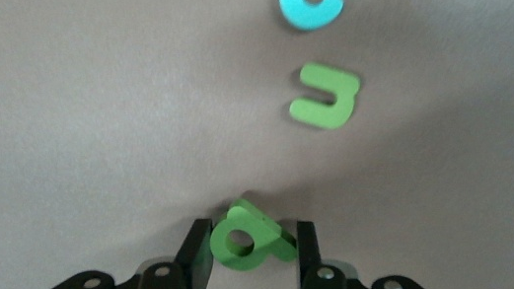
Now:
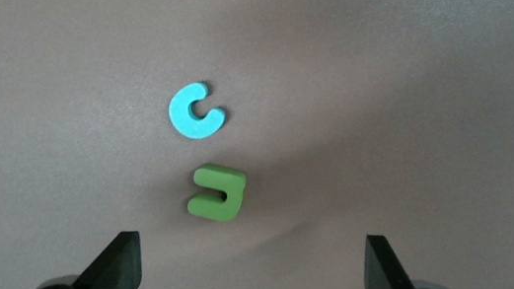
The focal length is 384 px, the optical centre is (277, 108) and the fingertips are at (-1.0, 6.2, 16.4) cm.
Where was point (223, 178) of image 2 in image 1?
[334, 77]
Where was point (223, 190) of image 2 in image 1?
[333, 91]
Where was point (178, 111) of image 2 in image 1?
out of view
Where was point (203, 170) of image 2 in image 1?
[312, 66]
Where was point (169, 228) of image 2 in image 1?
[263, 135]
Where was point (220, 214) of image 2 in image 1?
[327, 120]
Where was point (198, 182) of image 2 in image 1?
[305, 81]
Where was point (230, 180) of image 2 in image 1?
[342, 81]
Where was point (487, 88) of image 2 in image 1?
out of view
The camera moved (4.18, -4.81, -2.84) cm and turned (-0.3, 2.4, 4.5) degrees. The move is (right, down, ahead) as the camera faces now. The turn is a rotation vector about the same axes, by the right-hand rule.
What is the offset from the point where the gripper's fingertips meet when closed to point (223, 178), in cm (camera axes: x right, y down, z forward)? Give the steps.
Same point in image 1: (334, 77)
Lens distortion: small
Without the rotation = (334, 77) rotated by (0.3, -2.4, -4.5) degrees = (315, 71)
Shift in y = 71 − 178 = -107 px
Pixels from centre = 71 − 108 = -37 px
Depth = (focal length × move down − pixels from centre × move ahead) ÷ shift = (384 × (-4.81) − (-37) × (-2.84)) ÷ (-107) = (-1847.04 − 105.08) ÷ (-107) = -1952.12 ÷ (-107) = 18.2 cm
Right of the camera = (x − centre x) × depth ÷ focal length = (223 − 277) × 18.2 ÷ 384 = -2.6 cm
Down from the camera = (y − centre y) × depth ÷ focal length = (178 − 108) × 18.2 ÷ 384 = 3.3 cm
Offset = (right, down, depth) − fingertips = (-2.6, 3.3, 18.2) − (-1.0, 6.2, 16.4) = (-1.6, -2.9, 1.8) cm
Between the fingers? no
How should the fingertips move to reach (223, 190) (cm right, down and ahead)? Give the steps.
Same point in image 1: (333, 91)
Lens distortion: small
Without the rotation = (333, 91) rotated by (0.3, -2.4, -4.5) degrees = (315, 85)
Shift in y = 85 − 190 = -105 px
Pixels from centre = 85 − 108 = -23 px
Depth = (focal length × move down − pixels from centre × move ahead) ÷ shift = (384 × (-4.81) − (-23) × (-2.84)) ÷ (-105) = (-1847.04 − 65.32) ÷ (-105) = -1912.36 ÷ (-105) = 18.2 cm
Right of the camera = (x − centre x) × depth ÷ focal length = (223 − 277) × 18.2 ÷ 384 = -2.6 cm
Down from the camera = (y − centre y) × depth ÷ focal length = (190 − 108) × 18.2 ÷ 384 = 3.9 cm
Offset = (right, down, depth) − fingertips = (-2.6, 3.9, 18.2) − (-1.0, 6.2, 16.4) = (-1.6, -2.3, 1.8) cm
Between the fingers? no
